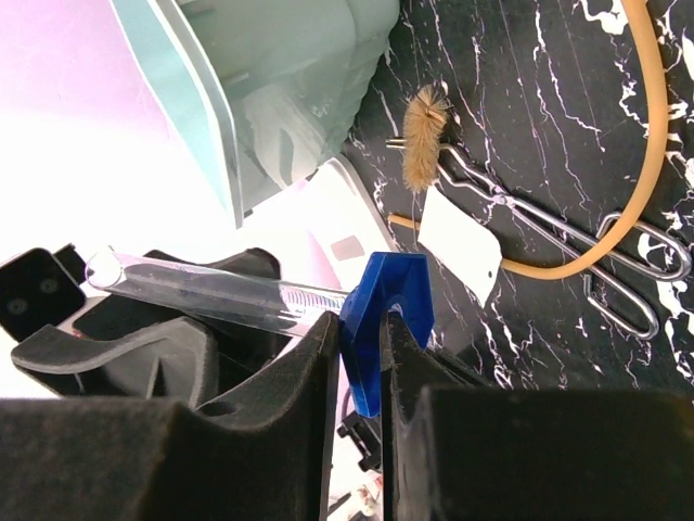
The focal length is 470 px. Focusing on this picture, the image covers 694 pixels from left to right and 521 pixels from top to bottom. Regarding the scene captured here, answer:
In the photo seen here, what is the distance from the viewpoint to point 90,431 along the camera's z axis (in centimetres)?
3.4

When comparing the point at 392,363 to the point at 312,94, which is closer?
the point at 392,363

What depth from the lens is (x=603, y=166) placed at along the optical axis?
0.739ft

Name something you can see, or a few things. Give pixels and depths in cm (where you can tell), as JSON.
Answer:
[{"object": "blue cap", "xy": [410, 284], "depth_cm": 15.6}, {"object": "clear tube", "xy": [217, 293]}, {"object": "white packet", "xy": [459, 244], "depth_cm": 37.9}, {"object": "brown brush", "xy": [426, 139], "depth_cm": 32.2}]

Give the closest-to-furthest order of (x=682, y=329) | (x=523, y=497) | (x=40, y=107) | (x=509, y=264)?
(x=523, y=497) → (x=682, y=329) → (x=509, y=264) → (x=40, y=107)

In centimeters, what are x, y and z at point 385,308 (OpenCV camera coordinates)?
(1.2, 1.5, 14.4)

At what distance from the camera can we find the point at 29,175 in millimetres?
656

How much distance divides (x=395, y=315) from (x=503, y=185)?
0.201 metres

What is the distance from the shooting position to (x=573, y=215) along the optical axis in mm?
261

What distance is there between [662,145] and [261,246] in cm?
66.7

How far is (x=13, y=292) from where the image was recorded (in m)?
0.264

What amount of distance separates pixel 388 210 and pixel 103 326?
315mm

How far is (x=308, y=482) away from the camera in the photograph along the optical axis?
0.076 metres

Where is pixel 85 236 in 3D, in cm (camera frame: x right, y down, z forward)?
(-36.9, -3.4, 69.4)

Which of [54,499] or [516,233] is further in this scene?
[516,233]

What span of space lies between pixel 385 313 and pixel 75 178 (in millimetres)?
673

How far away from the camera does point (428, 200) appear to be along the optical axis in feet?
1.309

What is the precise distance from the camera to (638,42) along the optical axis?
0.175 meters
